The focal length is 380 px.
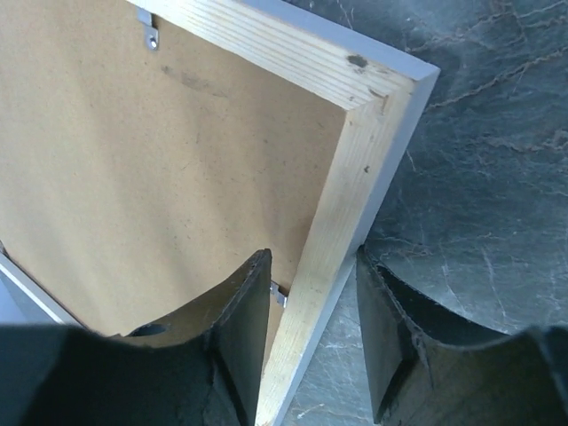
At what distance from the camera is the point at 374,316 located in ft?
0.329

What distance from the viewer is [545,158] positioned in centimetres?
9.8

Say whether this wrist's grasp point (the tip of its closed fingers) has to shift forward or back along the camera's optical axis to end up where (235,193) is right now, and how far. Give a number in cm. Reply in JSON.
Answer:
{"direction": "forward", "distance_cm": 2.1}

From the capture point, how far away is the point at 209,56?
145mm

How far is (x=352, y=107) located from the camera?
11.1 centimetres

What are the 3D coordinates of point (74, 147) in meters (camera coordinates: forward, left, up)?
(0.239, 0.124, 0.039)

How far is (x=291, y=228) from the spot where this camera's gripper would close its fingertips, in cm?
1.7

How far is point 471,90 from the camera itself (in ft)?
0.333

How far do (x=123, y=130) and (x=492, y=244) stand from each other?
0.177 m

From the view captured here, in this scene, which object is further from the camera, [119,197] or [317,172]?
[119,197]

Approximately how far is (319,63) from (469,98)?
0.144 ft

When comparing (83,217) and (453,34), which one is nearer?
(453,34)

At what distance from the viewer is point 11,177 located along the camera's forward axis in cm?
32.1

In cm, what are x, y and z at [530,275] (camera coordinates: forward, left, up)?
(11.3, -7.7, -2.0)

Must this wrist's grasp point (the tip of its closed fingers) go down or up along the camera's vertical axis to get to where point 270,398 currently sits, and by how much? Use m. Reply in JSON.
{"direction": "down", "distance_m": 0.086}

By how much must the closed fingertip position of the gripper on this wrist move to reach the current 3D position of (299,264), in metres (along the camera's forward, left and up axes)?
(0.007, 0.005, -0.004)

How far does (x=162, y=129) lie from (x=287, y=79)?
0.266 ft

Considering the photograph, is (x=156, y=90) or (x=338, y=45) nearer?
(x=338, y=45)

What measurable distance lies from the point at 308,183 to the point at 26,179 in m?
0.261

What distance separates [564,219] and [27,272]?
0.464 m

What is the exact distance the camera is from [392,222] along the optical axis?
0.135 meters

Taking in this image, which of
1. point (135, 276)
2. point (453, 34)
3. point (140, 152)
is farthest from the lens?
point (135, 276)

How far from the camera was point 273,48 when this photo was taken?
4.75 inches

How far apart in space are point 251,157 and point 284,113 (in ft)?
0.087

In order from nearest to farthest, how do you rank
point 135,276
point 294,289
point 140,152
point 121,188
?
point 294,289 < point 140,152 < point 121,188 < point 135,276

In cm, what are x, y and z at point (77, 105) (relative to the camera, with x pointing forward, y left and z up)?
(21.6, 11.0, 5.8)

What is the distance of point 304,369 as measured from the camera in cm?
19.2
